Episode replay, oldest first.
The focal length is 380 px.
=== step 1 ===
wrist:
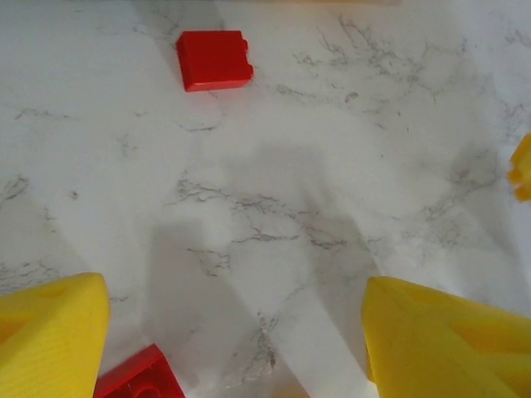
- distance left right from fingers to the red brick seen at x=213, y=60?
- 0.6 in to the left
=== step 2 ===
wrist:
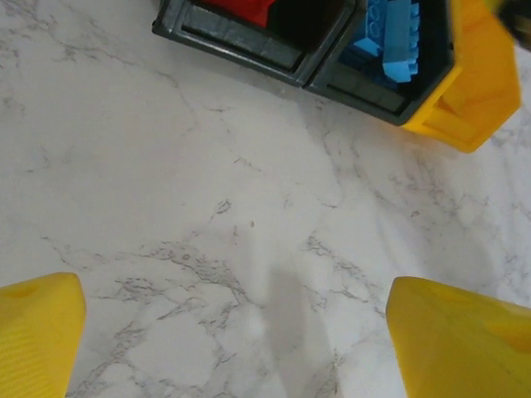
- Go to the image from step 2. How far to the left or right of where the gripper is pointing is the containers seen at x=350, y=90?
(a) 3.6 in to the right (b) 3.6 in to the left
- a
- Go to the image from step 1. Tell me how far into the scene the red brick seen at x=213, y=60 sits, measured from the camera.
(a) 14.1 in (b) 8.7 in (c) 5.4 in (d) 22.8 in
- b
